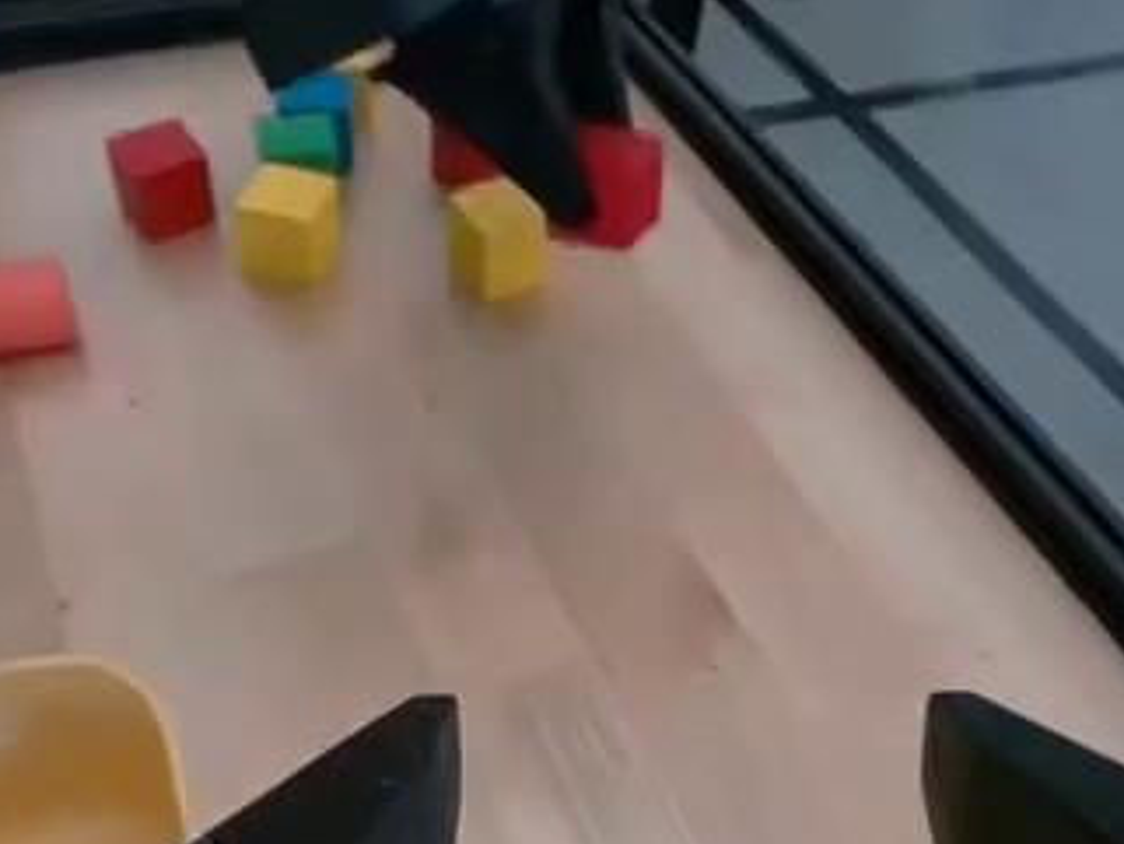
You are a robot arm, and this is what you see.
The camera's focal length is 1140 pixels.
[request] What is the true 3D distance from the red block at 162,169 to the yellow cube at 285,208?
[reply] 50 millimetres
[request] Find the true width of the yellow cube at 285,208.
[reply] 37 millimetres
[request] How far should the jaws open to grab the red block at 162,169?
[reply] 35 millimetres
